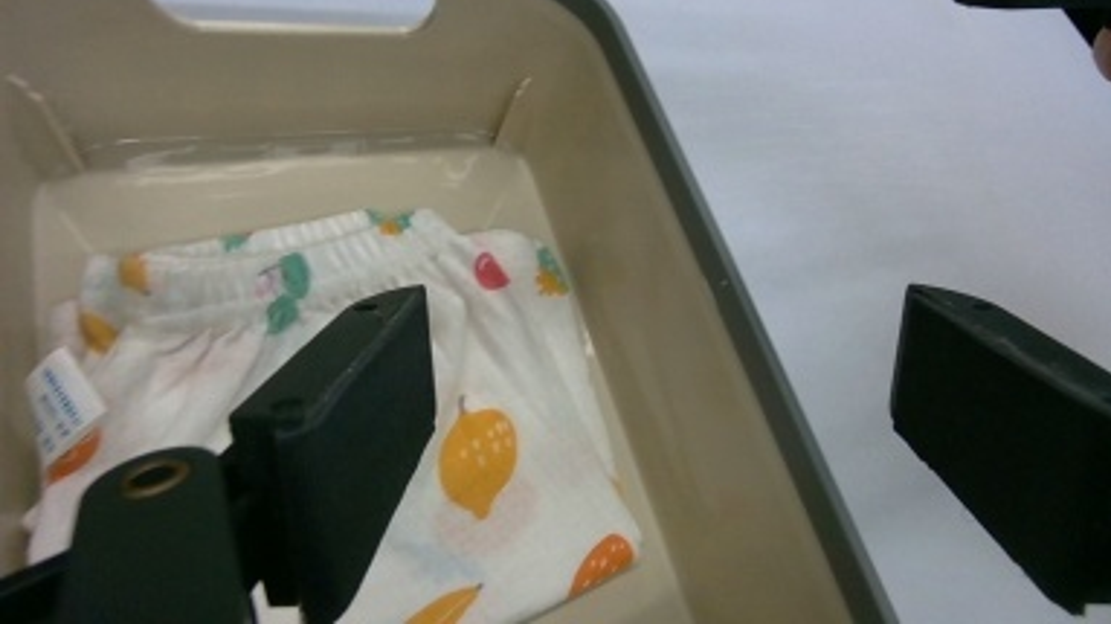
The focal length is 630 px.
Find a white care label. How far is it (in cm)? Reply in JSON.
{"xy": [65, 401], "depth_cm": 15.3}
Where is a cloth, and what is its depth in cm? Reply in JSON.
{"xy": [509, 535], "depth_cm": 20.6}
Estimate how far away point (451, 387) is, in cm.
21.5
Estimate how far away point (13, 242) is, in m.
0.188
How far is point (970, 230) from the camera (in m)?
0.410
